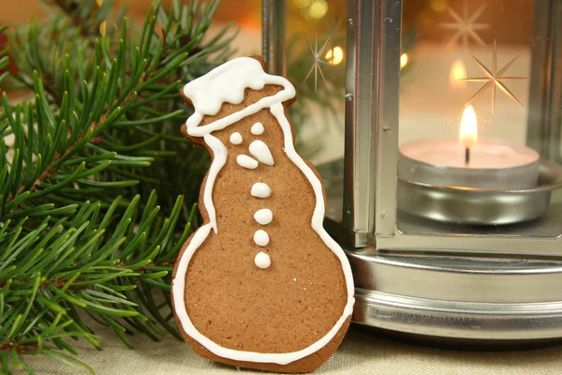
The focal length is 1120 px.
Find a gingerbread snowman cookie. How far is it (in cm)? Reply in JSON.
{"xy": [258, 234], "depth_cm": 28.2}
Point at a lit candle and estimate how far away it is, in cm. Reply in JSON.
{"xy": [469, 161], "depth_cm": 30.7}
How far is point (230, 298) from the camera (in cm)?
28.0
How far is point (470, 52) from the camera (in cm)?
28.4
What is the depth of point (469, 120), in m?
0.292
